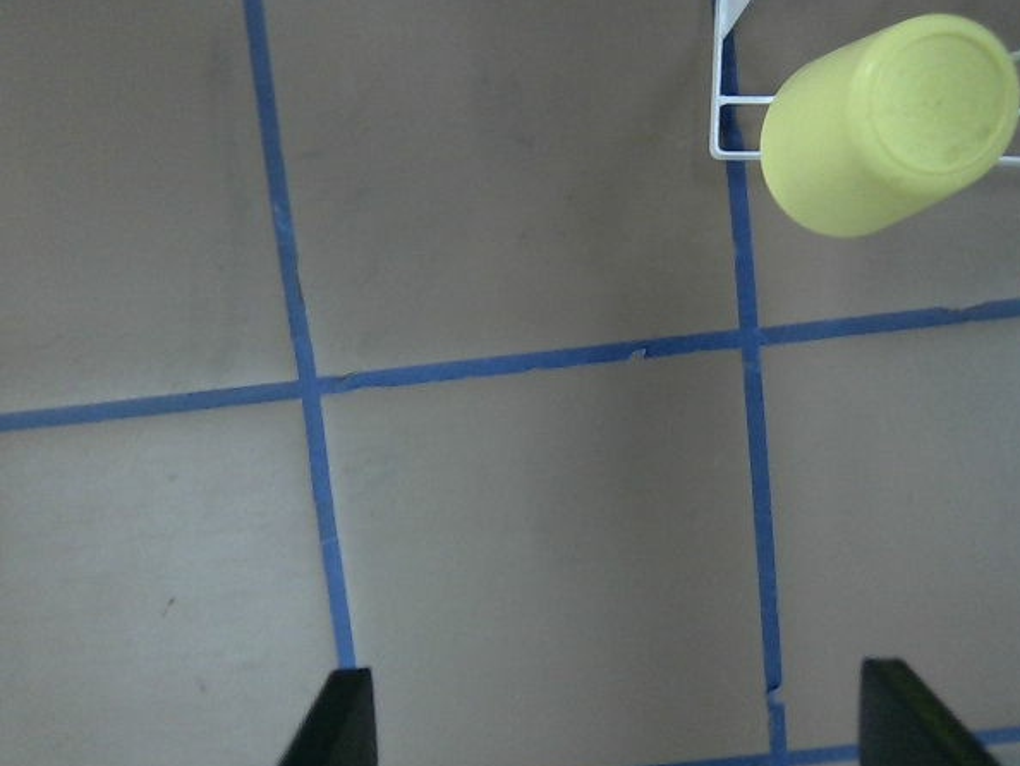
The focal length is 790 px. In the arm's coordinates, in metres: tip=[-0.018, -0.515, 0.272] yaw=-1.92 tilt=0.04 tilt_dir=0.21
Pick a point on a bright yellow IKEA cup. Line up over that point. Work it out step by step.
Bright yellow IKEA cup: pixel (890, 122)
Where the gripper would land: (587, 469)
Gap right in the image ≈ 0.098 m
Gap up in the image ≈ 0.139 m
Image right, in the arm's axes = (cos(yaw), sin(yaw)) = (cos(-1.92), sin(-1.92)) = (-0.342, -0.940)
Image up, in the arm's axes = (-sin(yaw), cos(yaw)) = (0.940, -0.342)
Move = gap right · image right + gap up · image up = 0.098 · (-0.342, -0.940) + 0.139 · (0.940, -0.342) = (0.097, -0.140) m
Target = tip + move = (-0.018, -0.515) + (0.097, -0.140) = (0.079, -0.655) m
Length of the move = √(0.097² + (-0.140)²) = 0.170 m
Lined up before the move (within 0.02 m)? 0.170 ≥ 0.02, so no
